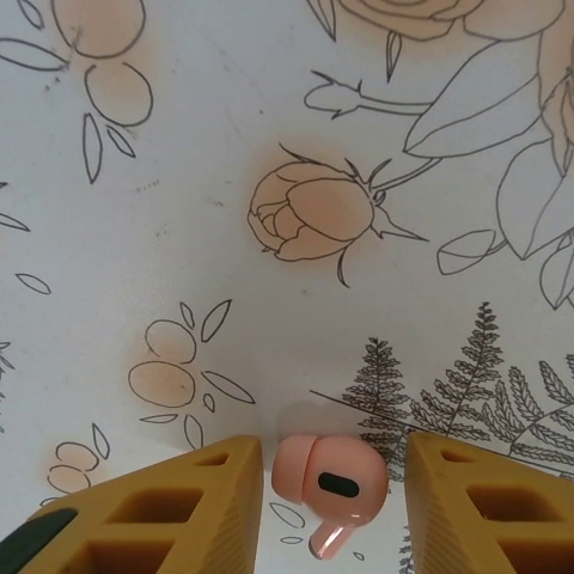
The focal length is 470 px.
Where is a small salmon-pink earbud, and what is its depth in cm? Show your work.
Pixel: (336, 475)
Endpoints: (305, 436), (359, 525)
Size in the image = sqrt((359 - 305)^2 + (525 - 436)^2) = 104 px
Actual size ≈ 1.9 cm
Depth = focal length * actual size / size in the image = 470 * 1.9 / 104 = 8.6 cm
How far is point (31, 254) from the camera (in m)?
0.079
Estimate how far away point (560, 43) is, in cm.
6.1
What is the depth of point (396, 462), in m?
0.094
